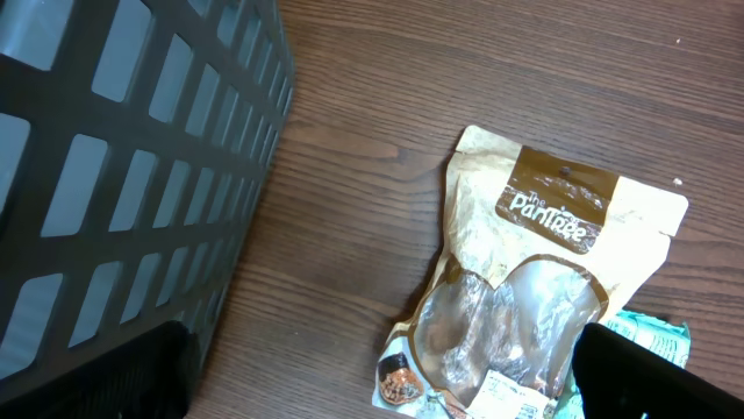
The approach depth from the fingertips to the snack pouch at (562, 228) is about 15.7 centimeters.
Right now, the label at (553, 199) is 21.2 centimeters from the gripper tips.
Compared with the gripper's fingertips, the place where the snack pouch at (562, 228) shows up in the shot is higher.
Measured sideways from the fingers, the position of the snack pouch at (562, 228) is 13.0 centimeters right.
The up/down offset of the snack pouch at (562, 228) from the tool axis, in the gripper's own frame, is 5.3 centimeters down.
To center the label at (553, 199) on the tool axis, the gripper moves 12.6 centimeters right and 3.6 centimeters down.
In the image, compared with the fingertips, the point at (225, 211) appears higher.
